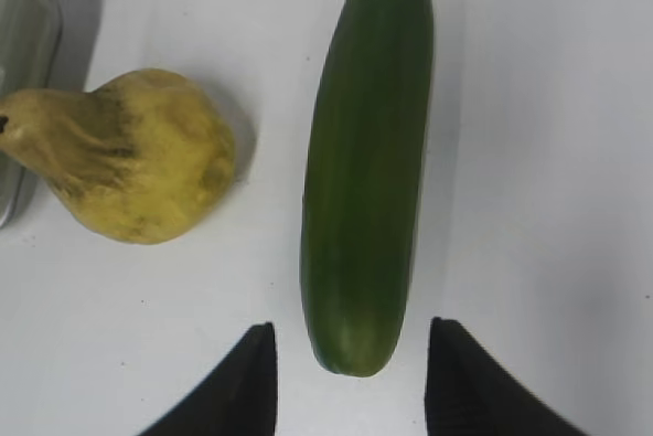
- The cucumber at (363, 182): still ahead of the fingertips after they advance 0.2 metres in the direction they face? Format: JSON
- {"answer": false}
